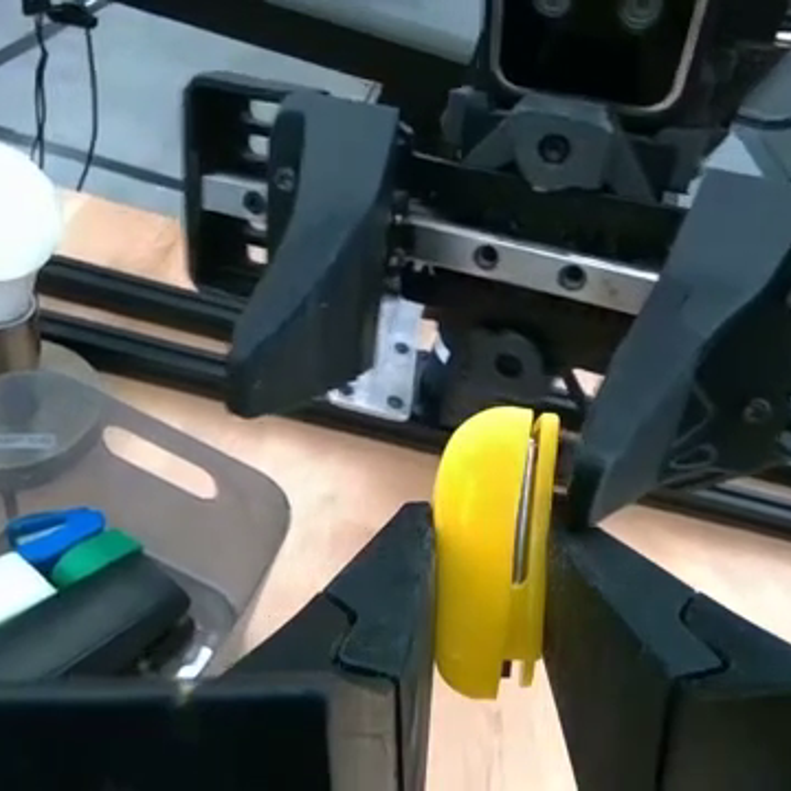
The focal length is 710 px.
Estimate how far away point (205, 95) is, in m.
0.171
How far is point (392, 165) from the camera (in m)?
0.146
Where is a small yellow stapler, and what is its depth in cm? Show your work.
Position in the image: (491, 548)
Opposite edges: (476, 699), (500, 408)
Apparent size = √((500 − 476)² + (699 − 408)²) = 292 px
Real size ≈ 3.9 cm
Depth = focal length × real size ÷ apparent size = 710 × 3.9 ÷ 292 = 9.5 cm
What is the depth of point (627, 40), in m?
0.153
